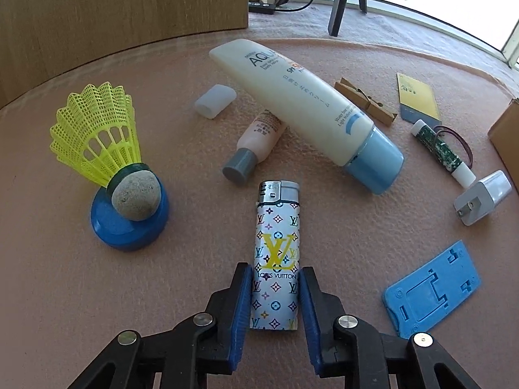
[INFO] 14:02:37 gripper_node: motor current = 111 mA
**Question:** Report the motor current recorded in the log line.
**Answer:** The logged motor current is 111 mA.

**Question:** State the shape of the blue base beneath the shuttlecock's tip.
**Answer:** round, like a disc

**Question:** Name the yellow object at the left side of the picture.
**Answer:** a badminton shuttlecock

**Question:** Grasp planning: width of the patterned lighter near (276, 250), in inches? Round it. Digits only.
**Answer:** 1

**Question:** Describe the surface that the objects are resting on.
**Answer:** a brownish-pink tabletop

